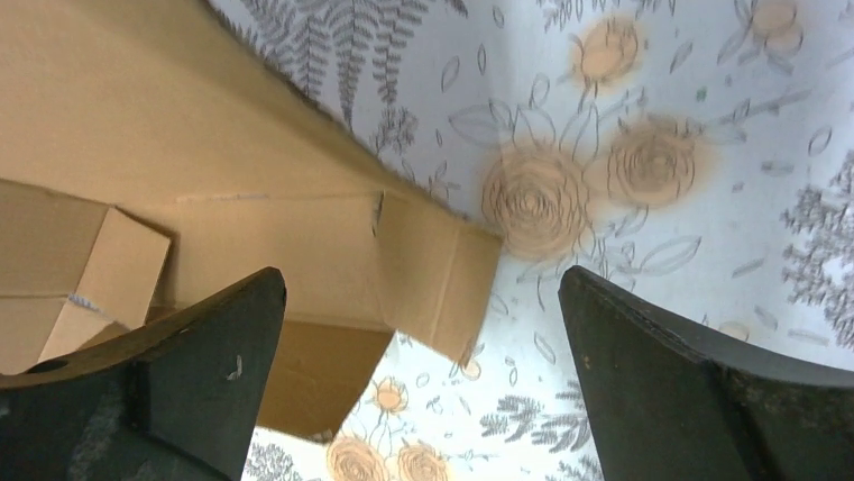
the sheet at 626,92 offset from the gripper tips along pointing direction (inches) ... 2
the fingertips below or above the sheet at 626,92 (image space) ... below
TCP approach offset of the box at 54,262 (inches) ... 3
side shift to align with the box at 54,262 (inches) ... left: 8
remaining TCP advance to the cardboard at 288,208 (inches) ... 3
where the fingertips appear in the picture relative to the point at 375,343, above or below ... above
